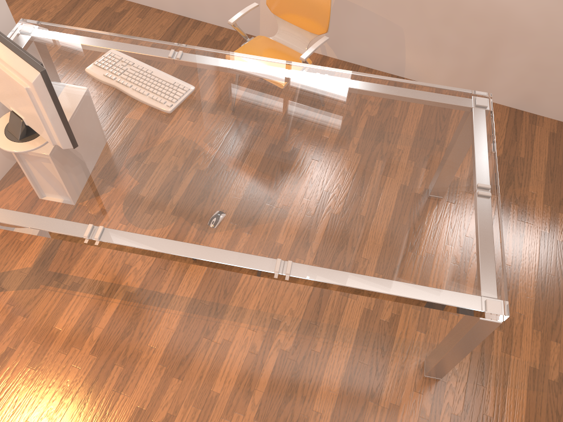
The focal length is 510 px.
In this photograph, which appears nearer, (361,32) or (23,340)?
(23,340)

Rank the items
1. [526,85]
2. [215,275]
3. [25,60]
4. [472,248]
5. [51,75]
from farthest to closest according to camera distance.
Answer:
[526,85] → [215,275] → [51,75] → [472,248] → [25,60]

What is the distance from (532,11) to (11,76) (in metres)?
2.63

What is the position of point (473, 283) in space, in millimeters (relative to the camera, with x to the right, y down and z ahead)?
(660, 250, 1739)

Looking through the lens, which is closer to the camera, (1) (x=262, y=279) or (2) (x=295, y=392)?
(2) (x=295, y=392)

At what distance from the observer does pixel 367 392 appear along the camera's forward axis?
225 cm

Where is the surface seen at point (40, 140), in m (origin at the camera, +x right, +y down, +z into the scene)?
(-0.95, -0.28, 1.99)

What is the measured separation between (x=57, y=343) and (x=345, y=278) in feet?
4.65

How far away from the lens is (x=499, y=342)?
2.41 metres

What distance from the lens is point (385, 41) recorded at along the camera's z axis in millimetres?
3272

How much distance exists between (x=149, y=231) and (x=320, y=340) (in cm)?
102

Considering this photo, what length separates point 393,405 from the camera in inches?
87.6

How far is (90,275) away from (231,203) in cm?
104

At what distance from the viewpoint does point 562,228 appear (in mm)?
2800

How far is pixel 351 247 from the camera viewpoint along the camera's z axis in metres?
1.80

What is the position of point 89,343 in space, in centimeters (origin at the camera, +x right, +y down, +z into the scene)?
(-88, 60, 232)

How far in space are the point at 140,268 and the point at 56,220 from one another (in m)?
0.79

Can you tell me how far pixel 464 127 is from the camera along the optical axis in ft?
7.08

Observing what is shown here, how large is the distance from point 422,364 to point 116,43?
205cm

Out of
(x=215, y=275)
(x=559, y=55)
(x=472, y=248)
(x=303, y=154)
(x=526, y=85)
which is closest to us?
(x=472, y=248)

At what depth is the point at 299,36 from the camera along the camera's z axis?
2848 mm

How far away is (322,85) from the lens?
2.26 meters

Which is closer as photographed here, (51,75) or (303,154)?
(303,154)
